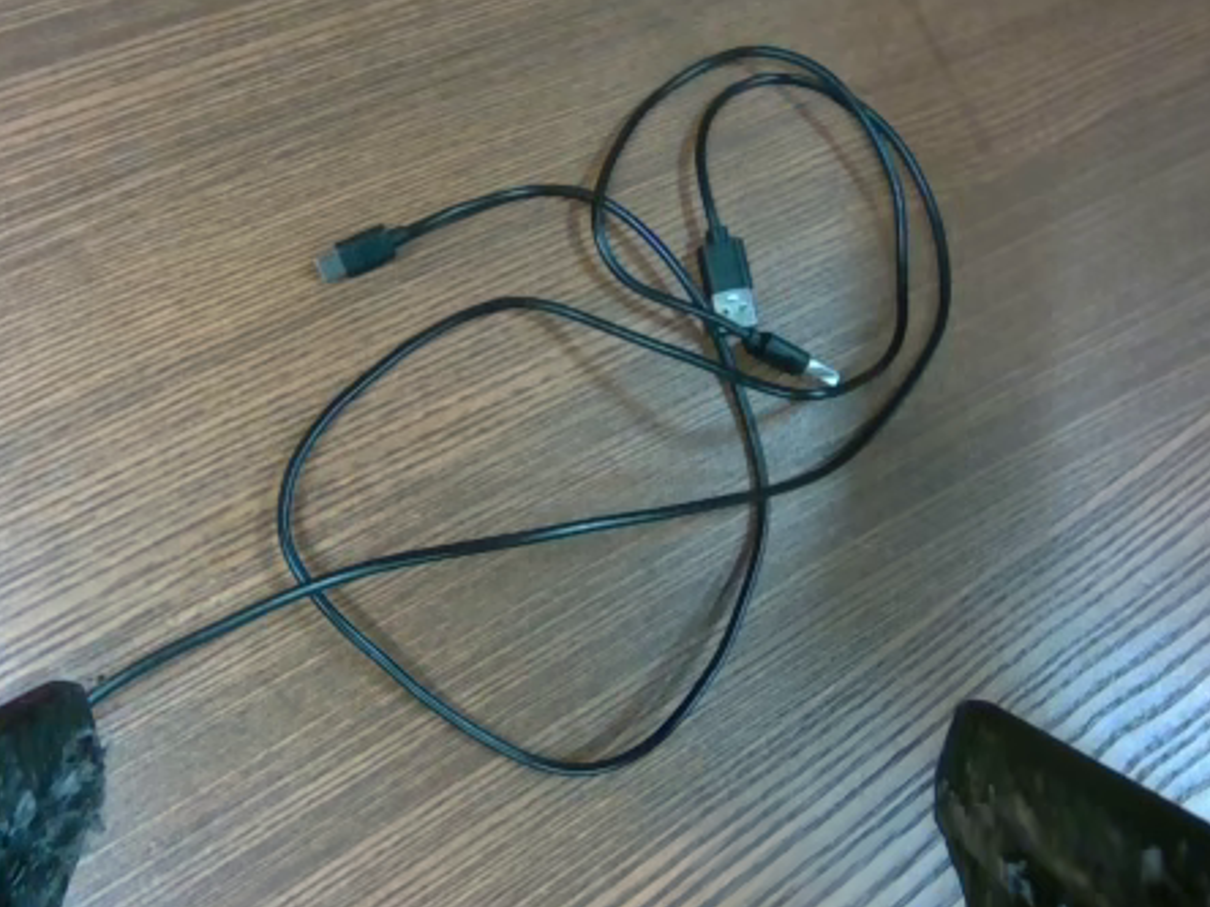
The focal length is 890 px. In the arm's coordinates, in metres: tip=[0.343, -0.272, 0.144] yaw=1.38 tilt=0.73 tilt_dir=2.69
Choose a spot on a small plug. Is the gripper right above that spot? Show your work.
Small plug: at (361, 251)
Where the gripper would land: (397, 685)
Offset right in the picture ≈ -0.017 m
Offset up in the picture ≈ 0.121 m
Picture right, in the arm's axes = (cos(yaw), sin(yaw)) = (cos(1.38), sin(1.38)) = (0.190, 0.982)
Picture up, in the arm's axes = (-sin(yaw), cos(yaw)) = (-0.982, 0.190)
Move = offset right × picture right + offset up × picture up = -0.017 × (0.190, 0.982) + 0.121 × (-0.982, 0.190) = (-0.122, 0.006) m
New position = tip + move = (0.343, -0.272) + (-0.122, 0.006) = (0.221, -0.266) m
Distance to move = √((-0.122)² + 0.006²) = 0.122 m
Lined up (within 0.02 m)? 0.122 ≥ 0.02, so no
